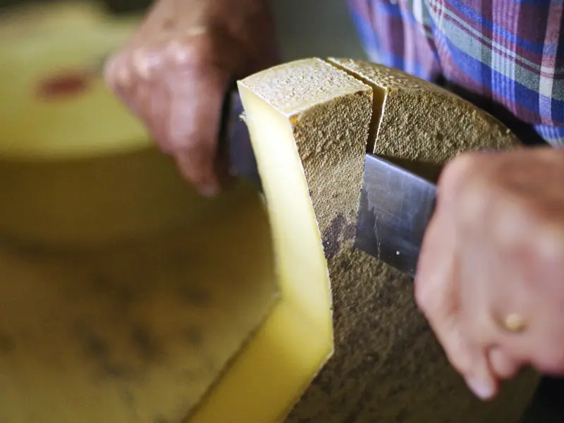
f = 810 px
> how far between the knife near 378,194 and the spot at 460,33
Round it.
Close to 15 centimeters.
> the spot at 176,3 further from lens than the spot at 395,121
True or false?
true
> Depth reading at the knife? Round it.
The camera is 54 centimeters from the knife.
